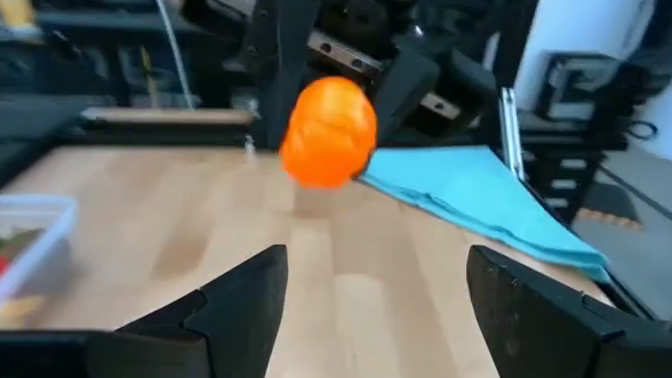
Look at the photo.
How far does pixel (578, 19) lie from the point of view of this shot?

2.86 m

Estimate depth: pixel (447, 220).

0.47 m

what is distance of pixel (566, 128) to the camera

0.70 m

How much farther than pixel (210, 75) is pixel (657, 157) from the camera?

1.72 m

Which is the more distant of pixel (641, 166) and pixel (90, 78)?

pixel (90, 78)

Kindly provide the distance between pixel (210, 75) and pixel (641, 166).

2.88 m

